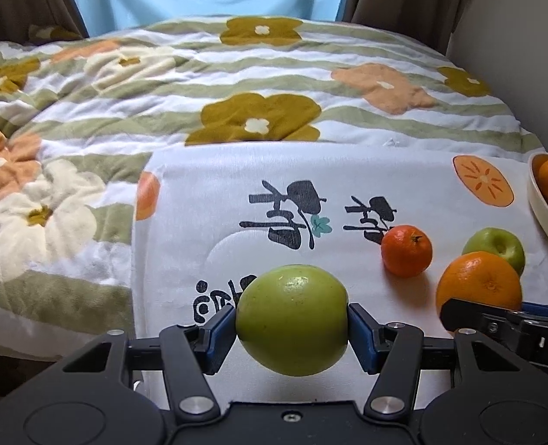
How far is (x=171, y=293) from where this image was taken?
20.1 cm

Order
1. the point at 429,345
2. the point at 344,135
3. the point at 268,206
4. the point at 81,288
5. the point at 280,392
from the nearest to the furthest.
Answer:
1. the point at 429,345
2. the point at 280,392
3. the point at 268,206
4. the point at 81,288
5. the point at 344,135

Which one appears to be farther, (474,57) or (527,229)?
(474,57)

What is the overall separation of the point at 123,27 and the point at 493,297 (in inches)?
63.35

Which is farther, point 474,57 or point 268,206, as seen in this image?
point 474,57

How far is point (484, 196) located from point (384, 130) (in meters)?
0.40

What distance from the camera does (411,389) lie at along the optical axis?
2.49 inches

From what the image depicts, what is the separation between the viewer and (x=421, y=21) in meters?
1.19

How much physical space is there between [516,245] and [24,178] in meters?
0.78

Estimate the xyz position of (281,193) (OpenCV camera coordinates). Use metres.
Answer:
(0.006, -0.024, 0.266)

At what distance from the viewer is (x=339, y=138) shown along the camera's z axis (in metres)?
0.60

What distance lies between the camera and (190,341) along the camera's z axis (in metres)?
0.10

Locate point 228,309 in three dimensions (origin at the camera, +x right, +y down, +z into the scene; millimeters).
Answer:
(-20, 37, 136)

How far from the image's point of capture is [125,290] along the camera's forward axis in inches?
15.69

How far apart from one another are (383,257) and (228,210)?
0.401 feet

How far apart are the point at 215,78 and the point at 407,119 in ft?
1.59

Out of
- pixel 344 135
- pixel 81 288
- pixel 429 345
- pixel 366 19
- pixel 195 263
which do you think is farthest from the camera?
pixel 366 19

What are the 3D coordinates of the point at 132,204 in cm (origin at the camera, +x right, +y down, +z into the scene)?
(-22.8, -3.1, 48.6)

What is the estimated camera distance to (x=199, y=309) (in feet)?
0.65

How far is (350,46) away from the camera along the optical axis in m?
0.93

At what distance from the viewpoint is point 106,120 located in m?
0.64

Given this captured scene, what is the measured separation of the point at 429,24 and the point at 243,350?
5.319ft

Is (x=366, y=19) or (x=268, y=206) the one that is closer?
(x=268, y=206)
